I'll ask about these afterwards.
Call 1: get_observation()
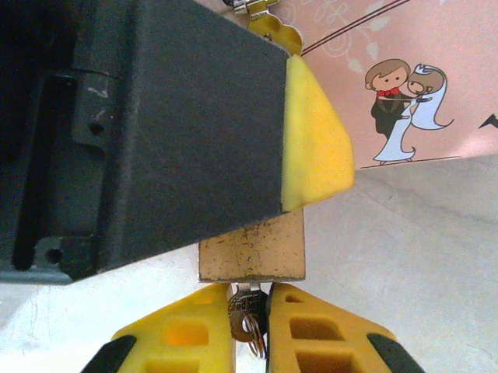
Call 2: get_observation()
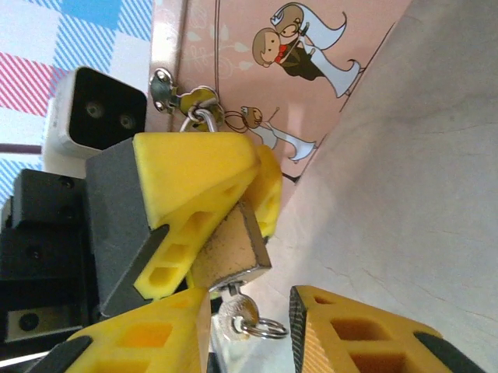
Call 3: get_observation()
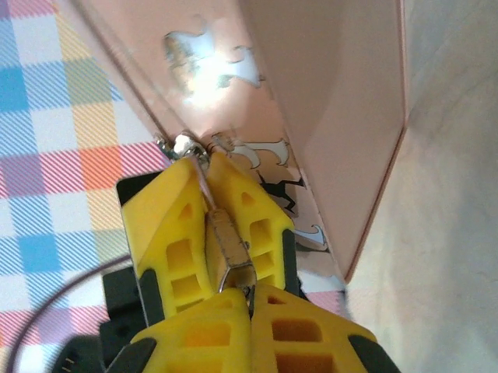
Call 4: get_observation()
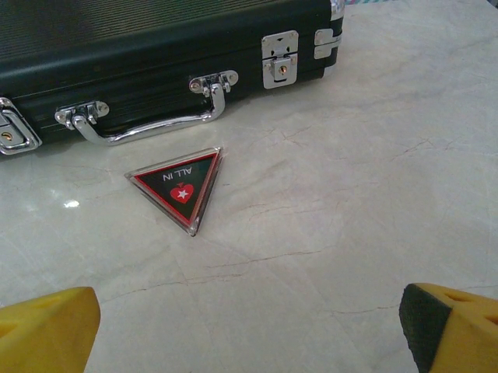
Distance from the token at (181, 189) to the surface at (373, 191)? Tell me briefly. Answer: Estimated: 5 inches.
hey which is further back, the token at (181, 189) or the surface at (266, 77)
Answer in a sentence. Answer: The surface at (266, 77) is farther.
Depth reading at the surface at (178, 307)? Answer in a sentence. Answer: It's about 6 inches away.
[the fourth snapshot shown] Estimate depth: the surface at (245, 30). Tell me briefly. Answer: 8 inches.
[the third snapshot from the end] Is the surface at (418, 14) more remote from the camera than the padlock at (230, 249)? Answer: Yes.
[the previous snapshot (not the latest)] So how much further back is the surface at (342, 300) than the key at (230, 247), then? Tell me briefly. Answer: Around 20 inches, I think.
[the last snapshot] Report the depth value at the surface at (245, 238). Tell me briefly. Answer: 7 inches.
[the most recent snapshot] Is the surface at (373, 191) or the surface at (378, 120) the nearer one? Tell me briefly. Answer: Looks like the surface at (373, 191).
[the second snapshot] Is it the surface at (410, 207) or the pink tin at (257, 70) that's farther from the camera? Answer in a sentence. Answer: The surface at (410, 207) sits farther back.
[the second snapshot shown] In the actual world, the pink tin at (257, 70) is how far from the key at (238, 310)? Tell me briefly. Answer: Around 3 inches.
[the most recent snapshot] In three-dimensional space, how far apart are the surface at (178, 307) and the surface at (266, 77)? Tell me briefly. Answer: Roughly 7 inches.
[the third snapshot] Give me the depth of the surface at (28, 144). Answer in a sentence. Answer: The depth is 25 inches.
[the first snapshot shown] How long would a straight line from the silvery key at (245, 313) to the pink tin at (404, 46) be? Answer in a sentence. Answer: I get 4 inches.
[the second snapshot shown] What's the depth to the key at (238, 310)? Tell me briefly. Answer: About 4 inches.
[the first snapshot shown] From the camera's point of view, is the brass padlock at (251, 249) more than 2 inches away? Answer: Yes.
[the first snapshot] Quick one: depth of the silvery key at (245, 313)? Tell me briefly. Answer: About 3 inches.
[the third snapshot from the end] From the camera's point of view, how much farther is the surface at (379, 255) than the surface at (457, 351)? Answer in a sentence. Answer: I'd say 6 inches.
